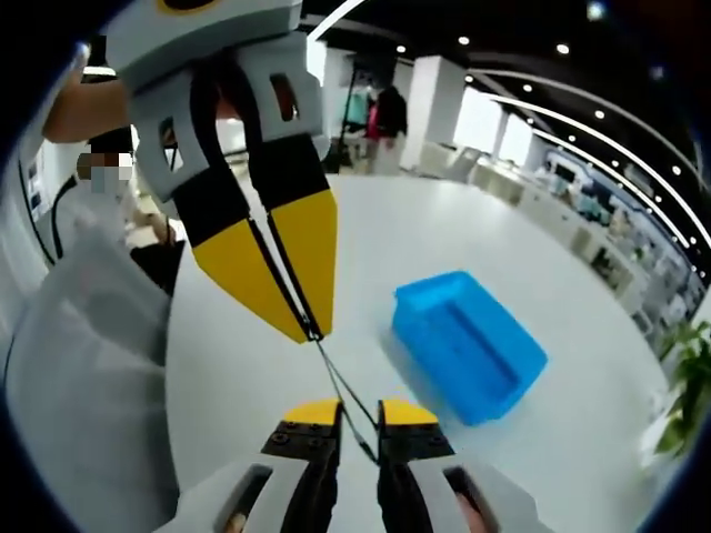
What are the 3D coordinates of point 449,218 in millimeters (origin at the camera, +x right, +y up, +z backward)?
(240, 168, -577)

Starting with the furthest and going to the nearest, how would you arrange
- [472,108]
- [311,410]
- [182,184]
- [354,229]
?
[472,108] → [354,229] → [311,410] → [182,184]

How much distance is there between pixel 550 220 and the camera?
167.1 centimetres

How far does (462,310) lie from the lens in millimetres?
306

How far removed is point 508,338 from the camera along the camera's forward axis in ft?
0.804

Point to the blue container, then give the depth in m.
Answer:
[472,345], 0.268 m

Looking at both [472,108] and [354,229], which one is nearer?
[354,229]

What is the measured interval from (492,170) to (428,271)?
2824mm

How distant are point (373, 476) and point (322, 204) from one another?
0.205 meters

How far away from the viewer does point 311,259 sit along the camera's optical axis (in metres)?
0.079

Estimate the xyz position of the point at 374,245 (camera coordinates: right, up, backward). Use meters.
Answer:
(0.028, 0.063, -0.413)

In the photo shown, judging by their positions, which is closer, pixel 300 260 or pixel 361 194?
pixel 300 260

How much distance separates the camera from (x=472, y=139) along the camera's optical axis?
3.229 m

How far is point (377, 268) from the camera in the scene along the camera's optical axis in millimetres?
366

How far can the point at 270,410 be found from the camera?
0.598 feet

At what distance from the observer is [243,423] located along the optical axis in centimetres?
16.6

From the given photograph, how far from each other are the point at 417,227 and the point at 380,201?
0.463 ft

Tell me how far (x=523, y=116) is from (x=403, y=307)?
542.4 centimetres
